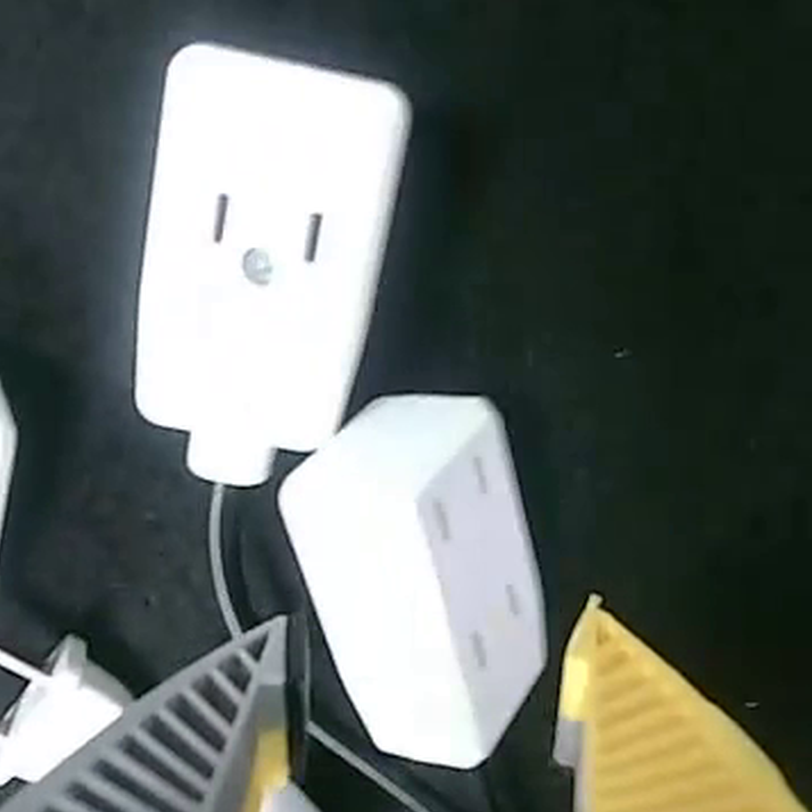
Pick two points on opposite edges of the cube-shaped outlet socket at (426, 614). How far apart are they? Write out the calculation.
Real size ~ 5.4 cm
Opposite edges: (375, 398), (463, 770)
Size in pixels = sqrt((463 - 375)**2 + (770 - 398)**2) = 382 px
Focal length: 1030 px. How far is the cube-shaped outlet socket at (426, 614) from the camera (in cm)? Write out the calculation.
Depth = focal length * real size / size in pixels = 1030 * 5.4 / 382 = 14.6 cm
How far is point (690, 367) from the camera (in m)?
0.156
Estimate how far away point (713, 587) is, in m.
0.167
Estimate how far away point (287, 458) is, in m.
0.159
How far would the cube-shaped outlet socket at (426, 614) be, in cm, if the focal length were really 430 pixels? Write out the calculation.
Depth = focal length * real size / size in pixels = 430 * 5.4 / 382 = 6.1 cm
